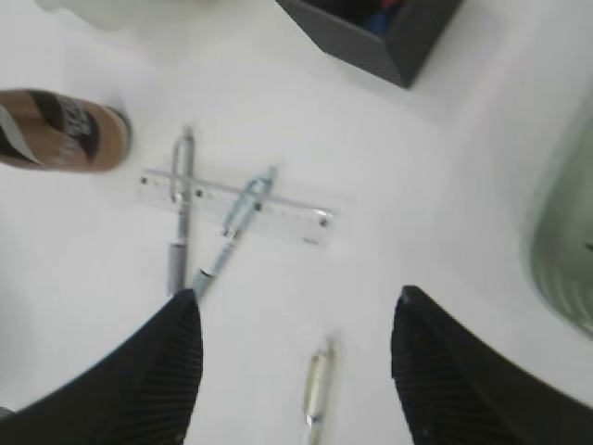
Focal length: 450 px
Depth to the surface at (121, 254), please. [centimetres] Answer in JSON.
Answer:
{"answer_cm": 38}
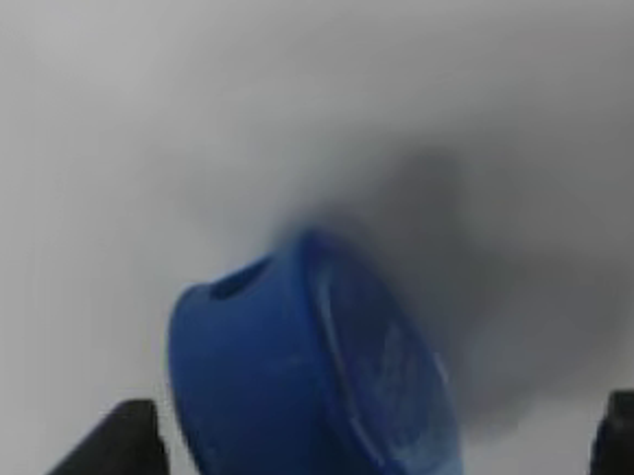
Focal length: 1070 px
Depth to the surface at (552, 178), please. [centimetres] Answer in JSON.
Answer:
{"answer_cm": 13}
